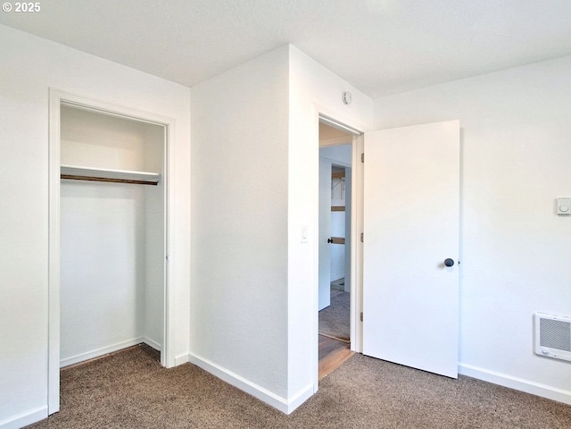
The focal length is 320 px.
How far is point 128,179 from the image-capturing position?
2963mm

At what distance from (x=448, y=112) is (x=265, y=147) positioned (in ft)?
5.46

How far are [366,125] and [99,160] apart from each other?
2.52m

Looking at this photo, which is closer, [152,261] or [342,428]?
[342,428]

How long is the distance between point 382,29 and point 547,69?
54.6 inches

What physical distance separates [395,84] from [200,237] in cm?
217

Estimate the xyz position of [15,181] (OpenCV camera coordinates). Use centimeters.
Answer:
(-166, -20, 195)

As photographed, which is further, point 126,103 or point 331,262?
point 331,262

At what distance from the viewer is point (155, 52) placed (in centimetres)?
221

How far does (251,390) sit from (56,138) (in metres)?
2.19

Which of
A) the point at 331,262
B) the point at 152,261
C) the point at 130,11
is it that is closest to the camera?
the point at 130,11

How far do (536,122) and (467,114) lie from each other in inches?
18.5

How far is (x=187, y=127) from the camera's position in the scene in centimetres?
284

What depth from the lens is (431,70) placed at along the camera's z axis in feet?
8.15

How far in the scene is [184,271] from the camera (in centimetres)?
282

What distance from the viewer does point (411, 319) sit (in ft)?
8.95

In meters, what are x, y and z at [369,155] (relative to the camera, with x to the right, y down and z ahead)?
(0.78, -0.54, 2.93)

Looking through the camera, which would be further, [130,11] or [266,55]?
[266,55]

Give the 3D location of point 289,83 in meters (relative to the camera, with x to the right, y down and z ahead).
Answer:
(0.03, -0.87, 2.10)

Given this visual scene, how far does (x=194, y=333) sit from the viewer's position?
9.23ft

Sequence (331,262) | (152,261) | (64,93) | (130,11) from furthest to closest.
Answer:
(331,262), (152,261), (64,93), (130,11)

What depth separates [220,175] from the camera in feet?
8.41

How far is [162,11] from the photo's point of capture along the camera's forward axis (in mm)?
1760
